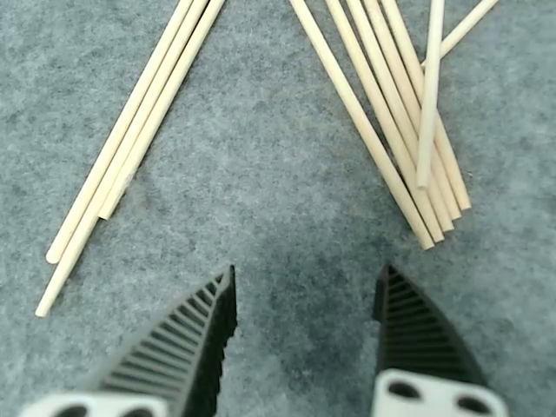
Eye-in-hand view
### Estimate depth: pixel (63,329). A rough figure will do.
15cm.

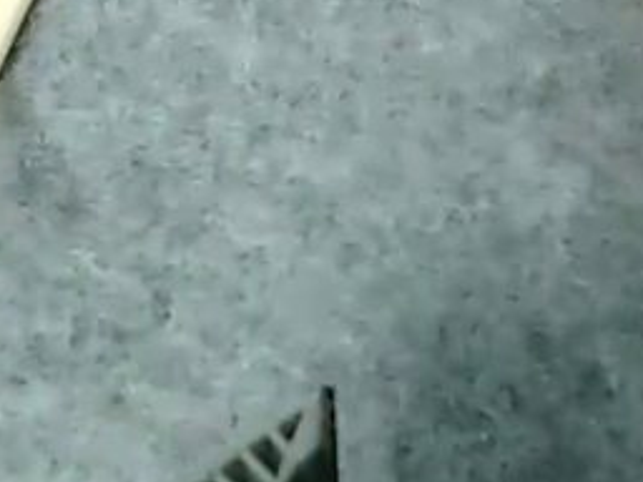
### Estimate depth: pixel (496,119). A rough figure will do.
15cm.

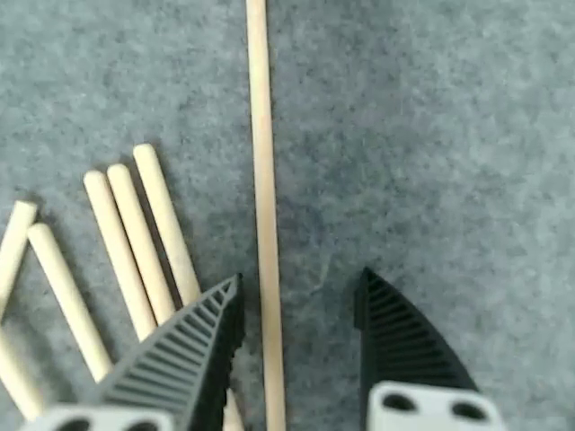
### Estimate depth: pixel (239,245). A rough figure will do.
14cm.

